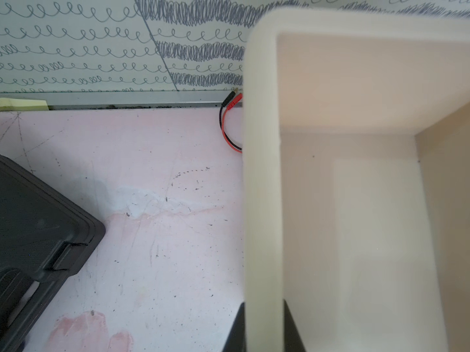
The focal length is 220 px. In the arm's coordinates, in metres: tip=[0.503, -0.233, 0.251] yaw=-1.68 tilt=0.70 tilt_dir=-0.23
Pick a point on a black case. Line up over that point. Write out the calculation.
Black case: pixel (27, 238)
Going straight down, the gripper lands at: (263, 314)
Error right in the picture ≈ -0.247 m
Error up in the picture ≈ 0.035 m
Picture right, in the arm's axes = (cos(yaw), sin(yaw)) = (cos(-1.68), sin(-1.68)) = (-0.109, -0.994)
Picture up, in the arm's axes = (-sin(yaw), cos(yaw)) = (0.994, -0.109)
Move = error right × picture right + error up × picture up = -0.247 × (-0.109, -0.994) + 0.035 × (0.994, -0.109) = (0.062, 0.242) m
New position = tip + move = (0.503, -0.233) + (0.062, 0.242) = (0.565, 0.009) m
Distance to move = √(0.062² + 0.242²) = 0.250 m
Lined up to begin with (within 0.02 m)? 0.250 ≥ 0.02, so no
